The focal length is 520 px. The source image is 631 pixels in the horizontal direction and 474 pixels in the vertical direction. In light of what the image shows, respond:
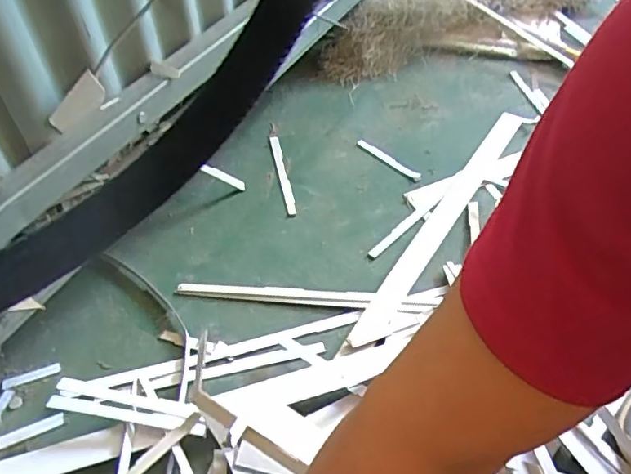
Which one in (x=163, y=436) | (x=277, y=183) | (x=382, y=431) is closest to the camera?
(x=382, y=431)

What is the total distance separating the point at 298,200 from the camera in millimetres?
690

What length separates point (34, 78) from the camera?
42.0 centimetres

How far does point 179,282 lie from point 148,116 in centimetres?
20.0

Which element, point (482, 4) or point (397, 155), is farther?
point (482, 4)

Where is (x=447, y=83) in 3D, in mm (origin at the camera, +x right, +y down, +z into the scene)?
(216, -250, 850)

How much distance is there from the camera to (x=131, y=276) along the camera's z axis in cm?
61.1

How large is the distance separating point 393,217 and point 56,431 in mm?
435

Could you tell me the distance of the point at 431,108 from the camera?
809 millimetres

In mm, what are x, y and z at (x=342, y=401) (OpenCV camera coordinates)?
(25, 152, 481)

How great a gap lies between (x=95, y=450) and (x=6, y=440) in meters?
0.097

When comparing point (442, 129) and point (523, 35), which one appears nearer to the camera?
point (442, 129)

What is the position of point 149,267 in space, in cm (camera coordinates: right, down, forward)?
(-19.8, 3.7, 61.9)

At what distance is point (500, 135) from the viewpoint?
0.741 m

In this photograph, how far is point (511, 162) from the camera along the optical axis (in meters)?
0.718

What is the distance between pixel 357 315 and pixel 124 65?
34.6cm

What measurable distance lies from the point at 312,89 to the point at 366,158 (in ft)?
0.605

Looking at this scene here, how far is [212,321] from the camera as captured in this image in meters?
0.568

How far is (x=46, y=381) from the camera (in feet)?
1.717

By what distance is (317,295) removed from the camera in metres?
0.580

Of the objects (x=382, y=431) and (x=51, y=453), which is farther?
(x=51, y=453)

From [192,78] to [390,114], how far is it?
380mm

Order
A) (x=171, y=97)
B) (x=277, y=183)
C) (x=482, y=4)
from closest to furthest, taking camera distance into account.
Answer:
(x=171, y=97) → (x=277, y=183) → (x=482, y=4)
